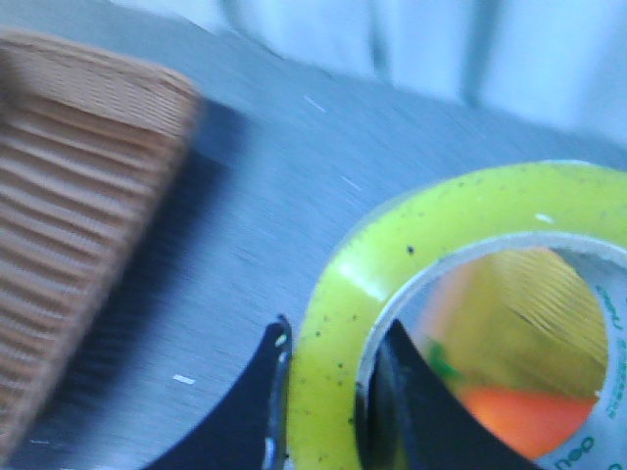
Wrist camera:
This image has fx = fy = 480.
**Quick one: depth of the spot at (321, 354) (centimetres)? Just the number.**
8.7

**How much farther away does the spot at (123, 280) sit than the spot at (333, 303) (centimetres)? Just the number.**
32.4

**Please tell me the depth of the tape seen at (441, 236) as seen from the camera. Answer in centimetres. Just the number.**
8.3

